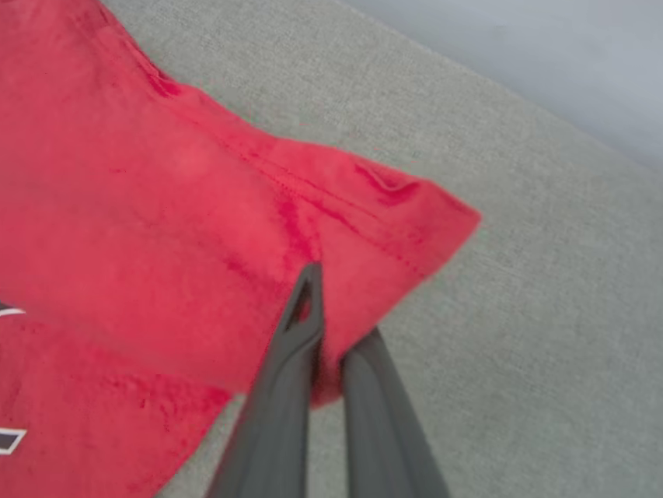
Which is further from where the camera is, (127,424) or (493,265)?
(493,265)

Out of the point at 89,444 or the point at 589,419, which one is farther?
the point at 589,419

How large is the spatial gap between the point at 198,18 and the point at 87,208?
12.9 cm

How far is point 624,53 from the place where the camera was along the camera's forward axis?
0.301 meters

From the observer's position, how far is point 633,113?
34.4 centimetres

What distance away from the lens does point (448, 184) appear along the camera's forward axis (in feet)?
0.702

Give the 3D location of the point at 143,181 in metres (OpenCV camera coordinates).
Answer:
(-0.096, -0.034, 0.188)

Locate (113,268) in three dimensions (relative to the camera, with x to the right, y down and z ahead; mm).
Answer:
(-103, 9, 175)

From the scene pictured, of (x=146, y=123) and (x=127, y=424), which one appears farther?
(x=146, y=123)

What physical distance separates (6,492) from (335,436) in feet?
0.498

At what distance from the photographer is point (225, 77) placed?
0.694ft

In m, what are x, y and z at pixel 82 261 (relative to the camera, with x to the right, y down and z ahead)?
(-0.119, 0.006, 0.175)

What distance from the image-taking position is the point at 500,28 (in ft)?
1.102

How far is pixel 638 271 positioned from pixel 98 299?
0.293 m

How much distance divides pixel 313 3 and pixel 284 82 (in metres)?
0.065

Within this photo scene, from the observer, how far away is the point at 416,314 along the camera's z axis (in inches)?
7.67

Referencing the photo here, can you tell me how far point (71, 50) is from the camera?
0.200 metres

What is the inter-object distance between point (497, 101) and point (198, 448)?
0.257m

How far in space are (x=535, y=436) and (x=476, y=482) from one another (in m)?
0.038

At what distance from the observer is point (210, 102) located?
0.202 meters

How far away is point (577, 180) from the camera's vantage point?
0.231 meters
